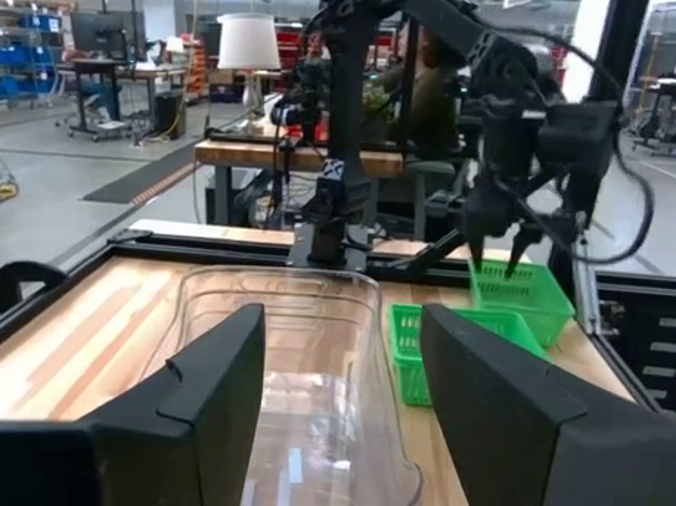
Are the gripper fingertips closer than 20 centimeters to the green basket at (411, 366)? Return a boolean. False
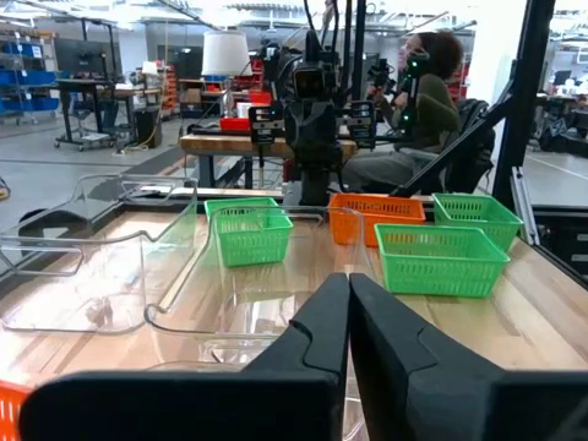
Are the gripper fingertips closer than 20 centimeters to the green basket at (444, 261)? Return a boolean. False
